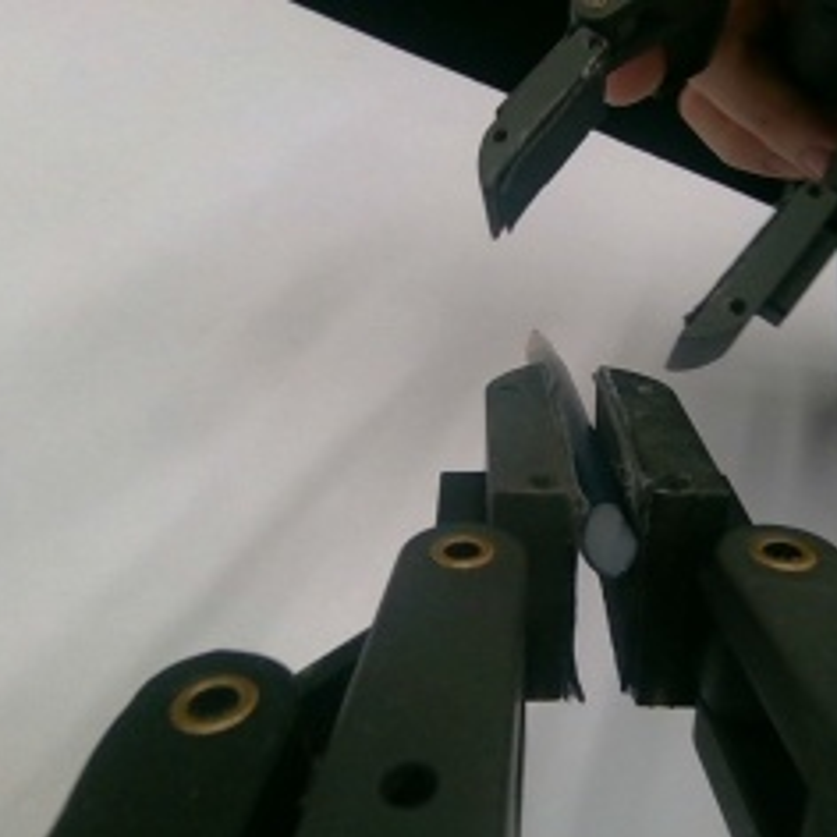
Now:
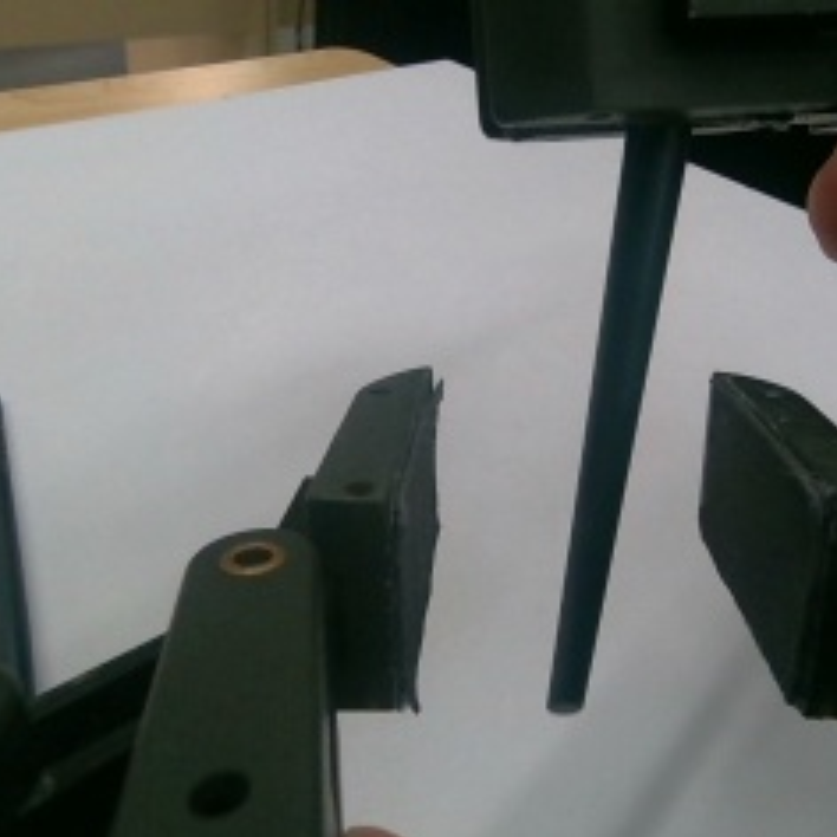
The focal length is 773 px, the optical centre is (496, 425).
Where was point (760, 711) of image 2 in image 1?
hidden
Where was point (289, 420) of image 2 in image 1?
[44, 365]
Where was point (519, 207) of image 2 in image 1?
[253, 110]
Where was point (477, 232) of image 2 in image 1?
[212, 139]
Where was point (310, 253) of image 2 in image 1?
[21, 173]
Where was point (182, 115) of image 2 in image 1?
out of view
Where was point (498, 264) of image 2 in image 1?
[242, 174]
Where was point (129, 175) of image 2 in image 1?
out of view
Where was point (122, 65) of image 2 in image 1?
out of view
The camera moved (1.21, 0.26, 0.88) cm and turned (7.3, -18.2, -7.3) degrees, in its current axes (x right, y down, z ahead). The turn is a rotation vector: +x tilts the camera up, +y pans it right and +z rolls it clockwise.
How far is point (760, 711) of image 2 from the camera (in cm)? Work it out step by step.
Same point in image 1: hidden, so can't triangulate
Depth by eye ≈ 19.6 cm
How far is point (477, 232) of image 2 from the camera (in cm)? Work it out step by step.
Same point in image 1: (212, 139)
Lens distortion: small
Without the rotation = (212, 139) rotated by (-7.3, 18.2, 7.3) degrees = (503, 243)
Parallax in x = 503 − 477 = 26 px
Pixels from centre = 503 − 496 = 7 px
Depth = (focal length × move right − pixels from centre × move ahead) / parallax = (773 × 1.21 − 7 × 0.88) / 26 = (935.33 − 6.16) / 26 = 929.17 / 26 = 35.7 cm
